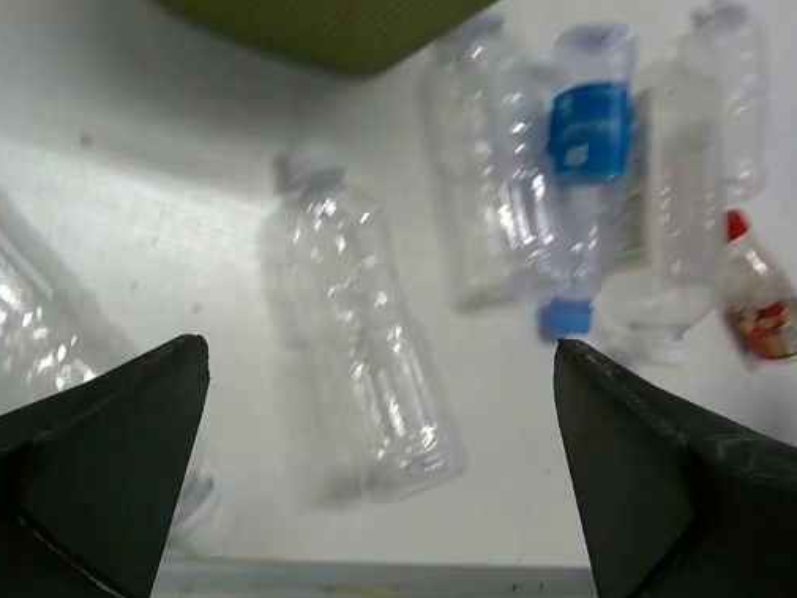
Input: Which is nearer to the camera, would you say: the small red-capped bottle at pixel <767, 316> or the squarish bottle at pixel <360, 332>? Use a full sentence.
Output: The nearer to the camera, of the small red-capped bottle at pixel <767, 316> and the squarish bottle at pixel <360, 332>, is the squarish bottle.
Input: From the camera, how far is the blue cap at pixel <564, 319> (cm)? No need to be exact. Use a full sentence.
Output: In camera coordinates, the blue cap at pixel <564, 319> has a depth of 46 centimetres.
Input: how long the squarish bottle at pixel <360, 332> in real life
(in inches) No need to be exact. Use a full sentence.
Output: The actual length of the squarish bottle at pixel <360, 332> is close to 9 inches.
